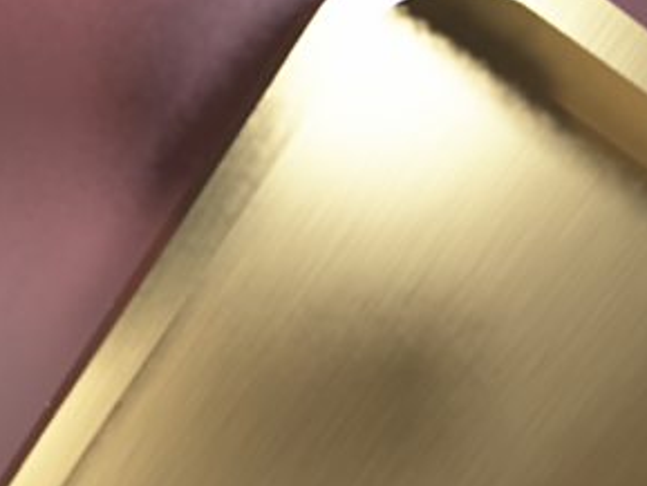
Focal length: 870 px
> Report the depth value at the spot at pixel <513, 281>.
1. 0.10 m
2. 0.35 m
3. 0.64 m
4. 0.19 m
4. 0.19 m
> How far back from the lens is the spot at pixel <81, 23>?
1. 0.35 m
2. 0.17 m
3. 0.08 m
2. 0.17 m
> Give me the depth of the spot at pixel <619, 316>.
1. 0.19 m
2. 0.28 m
1. 0.19 m
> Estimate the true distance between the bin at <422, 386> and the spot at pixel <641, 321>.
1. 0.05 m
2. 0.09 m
1. 0.05 m
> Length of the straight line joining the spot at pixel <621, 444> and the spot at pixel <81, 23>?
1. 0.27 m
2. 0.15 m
2. 0.15 m
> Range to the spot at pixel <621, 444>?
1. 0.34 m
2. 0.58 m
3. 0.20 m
3. 0.20 m
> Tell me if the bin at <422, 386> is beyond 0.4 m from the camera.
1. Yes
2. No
2. No
